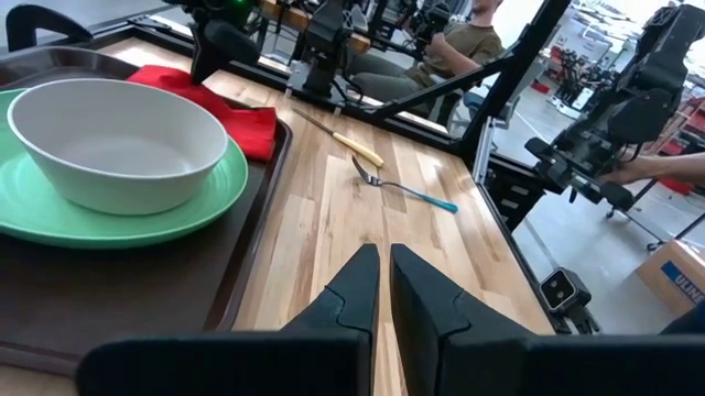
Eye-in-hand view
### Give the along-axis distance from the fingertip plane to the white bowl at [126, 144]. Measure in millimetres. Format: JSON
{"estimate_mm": 285}

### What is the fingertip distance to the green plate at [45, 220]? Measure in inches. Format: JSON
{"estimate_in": 12.5}

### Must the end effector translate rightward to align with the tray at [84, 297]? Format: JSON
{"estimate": false}

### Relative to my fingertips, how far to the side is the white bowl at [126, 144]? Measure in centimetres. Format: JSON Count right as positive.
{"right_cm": -26.0}

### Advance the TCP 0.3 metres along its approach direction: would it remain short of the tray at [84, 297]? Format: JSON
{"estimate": false}

